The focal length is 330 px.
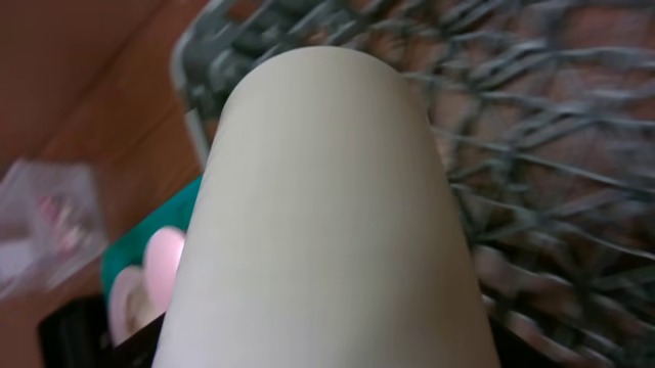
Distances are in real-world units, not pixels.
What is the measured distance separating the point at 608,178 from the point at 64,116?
2.903 feet

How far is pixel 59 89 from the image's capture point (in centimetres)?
61.4

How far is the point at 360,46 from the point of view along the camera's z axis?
0.313m

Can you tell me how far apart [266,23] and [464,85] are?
0.200 metres

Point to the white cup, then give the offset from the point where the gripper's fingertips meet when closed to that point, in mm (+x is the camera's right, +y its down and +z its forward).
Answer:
(328,204), offset (1, -30, -29)

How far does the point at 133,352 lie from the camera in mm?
85

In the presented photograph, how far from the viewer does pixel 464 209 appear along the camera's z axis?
0.269 meters

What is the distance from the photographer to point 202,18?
29.8cm

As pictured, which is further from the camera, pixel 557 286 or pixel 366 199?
pixel 557 286

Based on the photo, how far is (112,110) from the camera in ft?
1.924

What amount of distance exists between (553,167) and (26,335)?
119.5 centimetres

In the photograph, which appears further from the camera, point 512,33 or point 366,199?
point 512,33

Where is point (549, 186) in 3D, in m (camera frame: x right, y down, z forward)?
(0.160, 0.003, 0.234)

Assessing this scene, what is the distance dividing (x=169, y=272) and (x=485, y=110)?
17.38 inches

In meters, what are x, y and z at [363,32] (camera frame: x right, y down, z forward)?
(0.037, -0.141, 0.309)

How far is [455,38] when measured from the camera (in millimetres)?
265

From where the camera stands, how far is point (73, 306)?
1.987 feet

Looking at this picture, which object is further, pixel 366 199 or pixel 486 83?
pixel 486 83
